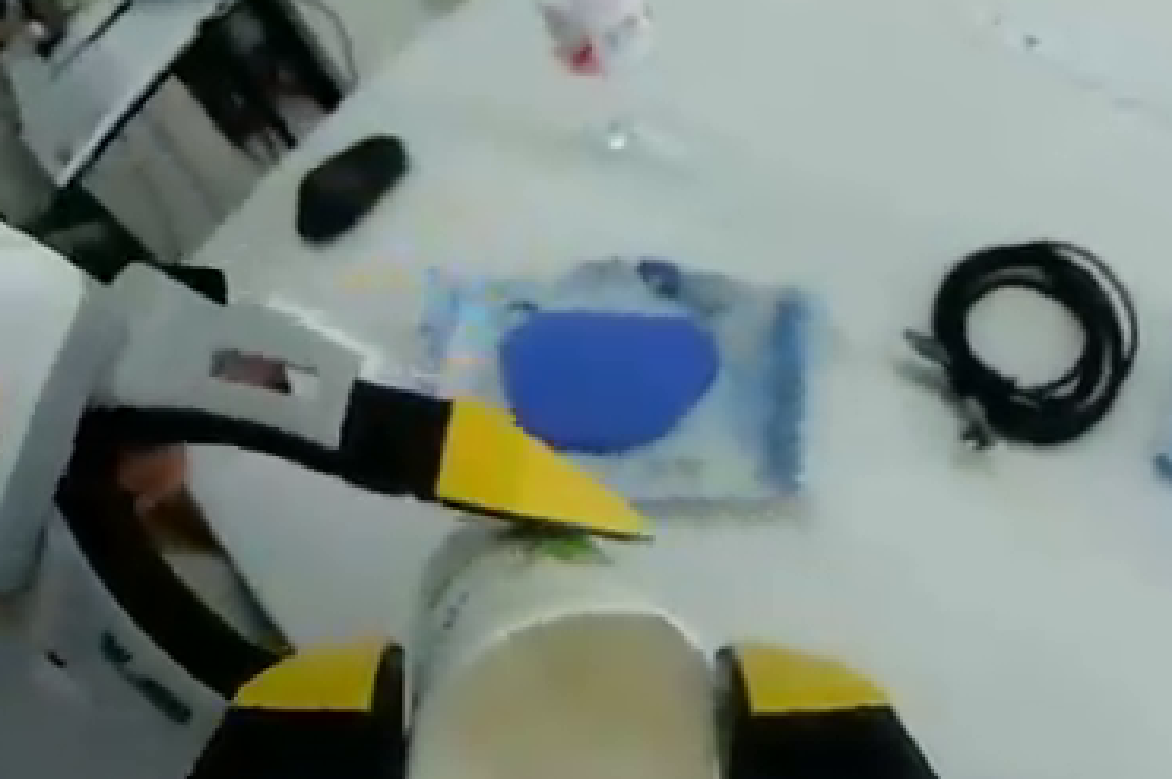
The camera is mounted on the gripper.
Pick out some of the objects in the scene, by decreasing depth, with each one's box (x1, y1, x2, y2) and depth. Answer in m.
black computer mouse: [295, 136, 409, 244], 0.451 m
blue wet wipes pack: [421, 260, 814, 507], 0.303 m
coiled black cable: [909, 241, 1140, 446], 0.233 m

